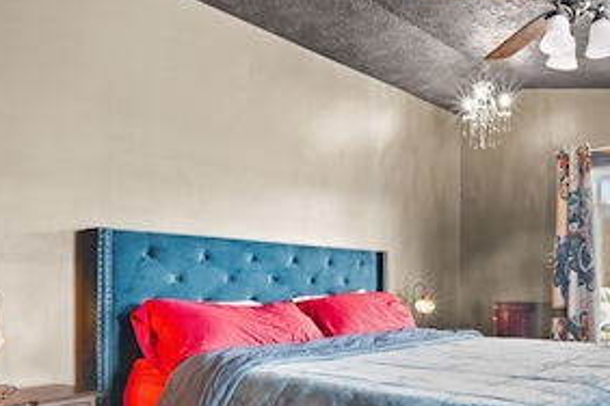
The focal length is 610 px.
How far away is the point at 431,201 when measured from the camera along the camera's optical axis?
5.30 meters

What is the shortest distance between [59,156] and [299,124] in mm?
1566

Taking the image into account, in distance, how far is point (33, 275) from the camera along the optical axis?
10.3 feet

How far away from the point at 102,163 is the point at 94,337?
88cm

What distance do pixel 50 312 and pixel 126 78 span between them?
4.09 ft

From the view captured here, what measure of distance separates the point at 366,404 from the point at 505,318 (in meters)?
3.13

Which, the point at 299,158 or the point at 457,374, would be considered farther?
the point at 299,158

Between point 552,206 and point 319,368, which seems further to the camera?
point 552,206

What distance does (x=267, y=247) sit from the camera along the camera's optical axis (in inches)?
156

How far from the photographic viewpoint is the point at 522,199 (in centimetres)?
508

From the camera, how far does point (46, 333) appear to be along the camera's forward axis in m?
3.15

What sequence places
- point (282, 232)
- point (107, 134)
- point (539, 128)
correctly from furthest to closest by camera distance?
point (539, 128), point (282, 232), point (107, 134)

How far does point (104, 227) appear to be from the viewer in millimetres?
3327

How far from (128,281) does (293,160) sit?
4.70ft

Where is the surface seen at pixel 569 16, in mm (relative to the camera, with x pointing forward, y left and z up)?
(2301, -1036, 727)

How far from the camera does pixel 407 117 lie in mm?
5165

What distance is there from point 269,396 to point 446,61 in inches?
115

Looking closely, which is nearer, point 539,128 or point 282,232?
point 282,232

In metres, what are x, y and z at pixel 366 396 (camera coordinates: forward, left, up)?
(1.97, -0.21, -0.65)

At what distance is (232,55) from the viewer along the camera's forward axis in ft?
13.0

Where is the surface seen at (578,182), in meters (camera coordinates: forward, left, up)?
(4.56, -2.19, 0.17)

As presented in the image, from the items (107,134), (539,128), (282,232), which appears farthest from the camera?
(539,128)

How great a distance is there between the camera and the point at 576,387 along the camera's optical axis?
193 centimetres
